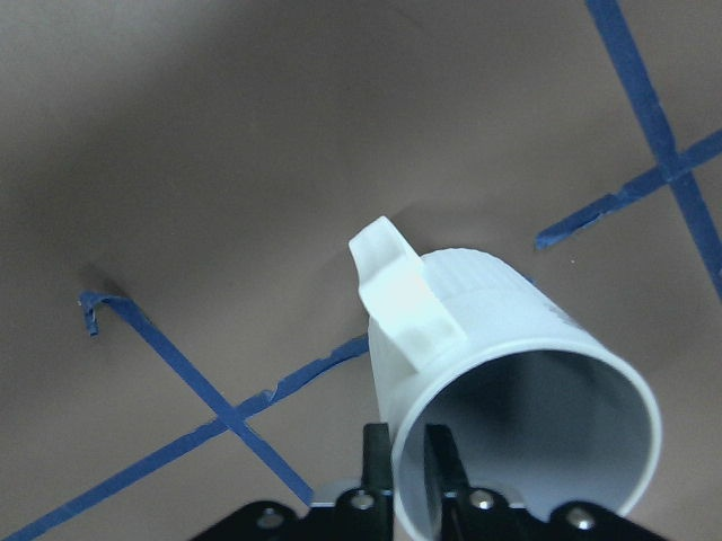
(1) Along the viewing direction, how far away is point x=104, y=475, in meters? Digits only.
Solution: 0.315
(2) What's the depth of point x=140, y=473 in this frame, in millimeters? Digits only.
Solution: 316
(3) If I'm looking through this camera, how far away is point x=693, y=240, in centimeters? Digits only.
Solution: 27.7
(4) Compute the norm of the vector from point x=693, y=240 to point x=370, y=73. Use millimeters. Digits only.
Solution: 191
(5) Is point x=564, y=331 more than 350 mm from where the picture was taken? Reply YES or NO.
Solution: NO
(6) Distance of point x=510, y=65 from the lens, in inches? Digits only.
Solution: 9.5
